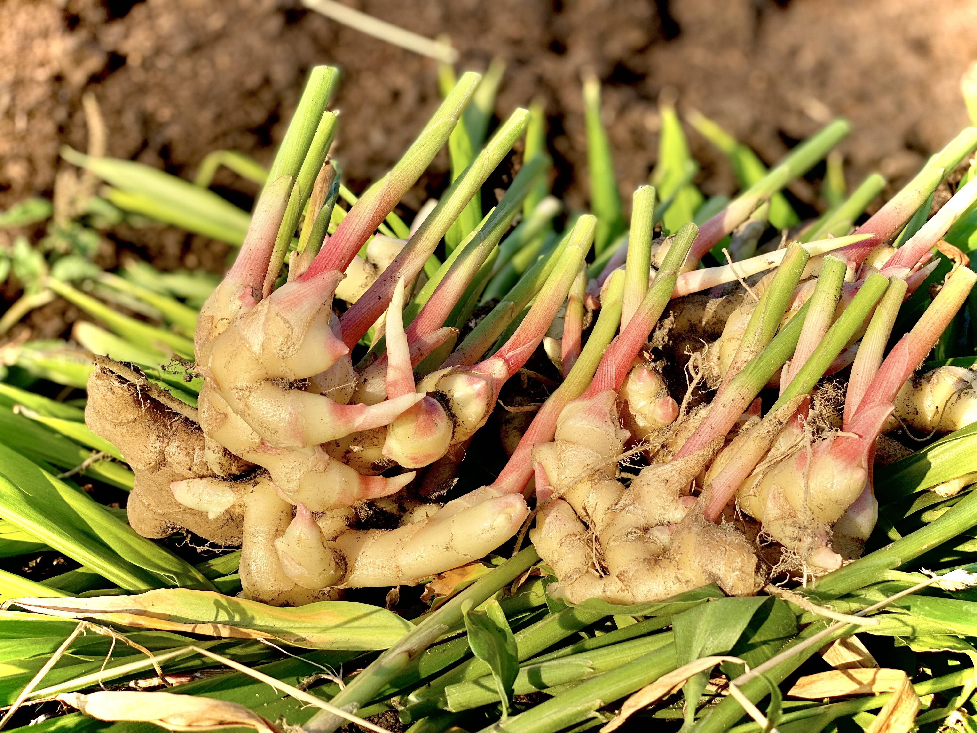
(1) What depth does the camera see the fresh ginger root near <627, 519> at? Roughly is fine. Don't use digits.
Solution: Forty-four centimetres
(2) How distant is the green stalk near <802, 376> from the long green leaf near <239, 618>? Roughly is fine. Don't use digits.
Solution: Twenty-two centimetres
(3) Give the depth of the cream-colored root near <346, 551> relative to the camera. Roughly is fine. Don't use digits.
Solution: Forty-six centimetres
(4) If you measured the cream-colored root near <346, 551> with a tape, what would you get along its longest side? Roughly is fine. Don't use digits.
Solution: Twelve centimetres
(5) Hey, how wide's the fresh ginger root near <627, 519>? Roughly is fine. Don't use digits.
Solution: Seven centimetres
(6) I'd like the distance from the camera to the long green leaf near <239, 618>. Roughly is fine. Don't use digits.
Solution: Forty-five centimetres
